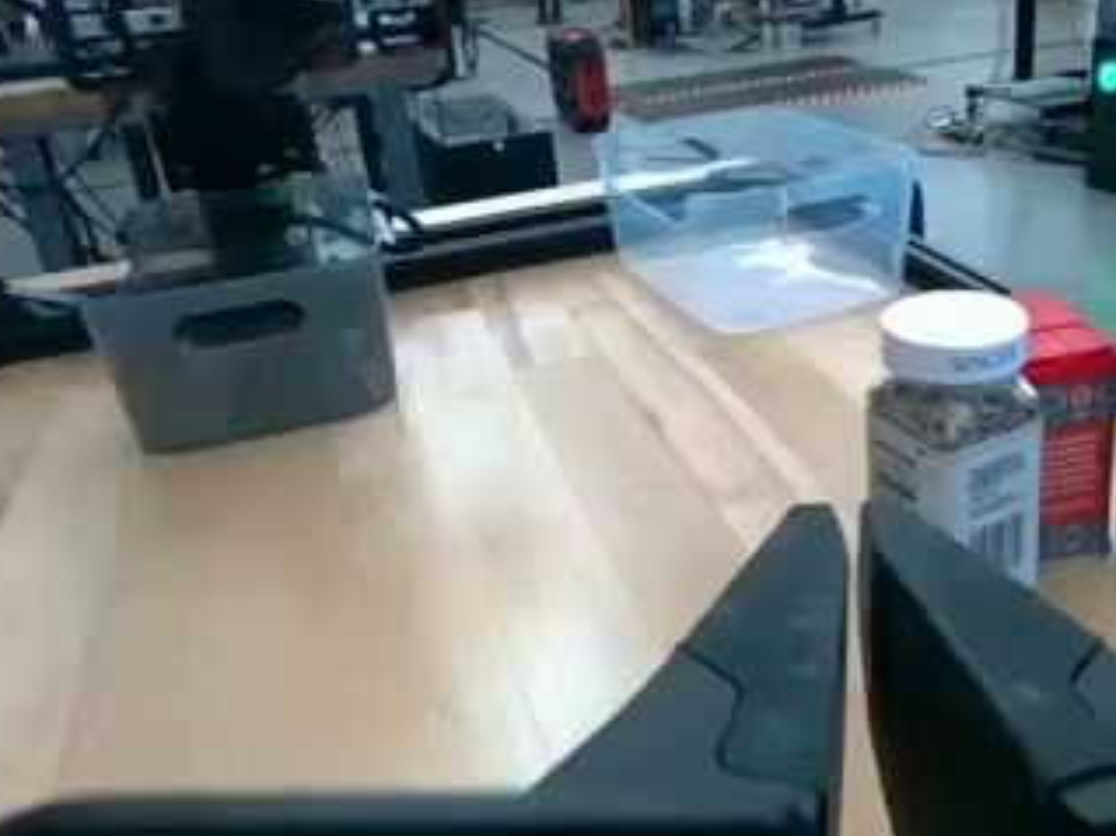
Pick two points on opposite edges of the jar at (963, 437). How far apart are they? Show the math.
Real size ≈ 5.1 cm
Edge pixels: (869, 437), (1040, 437)
Apparent size = 1040 - 869 = 171 px
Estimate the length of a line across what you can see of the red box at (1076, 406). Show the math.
Real size ≈ 9.0 cm
Edge pixels: (1066, 301), (1090, 555)
Apparent size = √((1090 - 1066)² + (555 - 301)²) = 255 px
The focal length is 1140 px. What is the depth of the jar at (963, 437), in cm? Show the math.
Depth = focal length × real size / apparent size = 1140 × 5.1 / 171 = 34.0 cm
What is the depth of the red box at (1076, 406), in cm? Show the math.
Depth = focal length × real size / apparent size = 1140 × 9.0 / 255 = 40.2 cm
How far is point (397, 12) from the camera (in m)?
0.586
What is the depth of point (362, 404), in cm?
55.8
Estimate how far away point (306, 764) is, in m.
0.342
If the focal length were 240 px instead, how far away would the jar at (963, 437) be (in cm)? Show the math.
Depth = focal length × real size / apparent size = 240 × 5.1 / 171 = 7.2 cm
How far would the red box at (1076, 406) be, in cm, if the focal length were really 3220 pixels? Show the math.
Depth = focal length × real size / apparent size = 3220 × 9.0 / 255 = 113.6 cm
